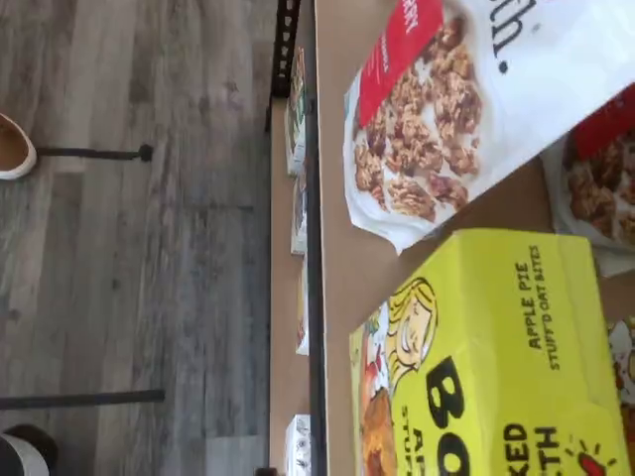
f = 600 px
Judging from the image, how far is the spot at (487,358) from the top shelf at (338,247) in millimetres?
Answer:
About 183 millimetres
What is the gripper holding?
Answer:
Nothing that can be seen
What is the direct line distance between the surface at (418,128) and the white granola pouch at (465,109) in millimetres?
Answer:
About 32 millimetres
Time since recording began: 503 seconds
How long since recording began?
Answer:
It has been 503 seconds since recording began.
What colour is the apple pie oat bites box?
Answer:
Bright yellow
Give me the depth of the spot at (487,358). (in millimetres)
Answer:
About 182 millimetres
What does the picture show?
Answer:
A view down over a shelving unit holding granola pouches and a yellow box of oat bites, with a wood-look floor beside it.
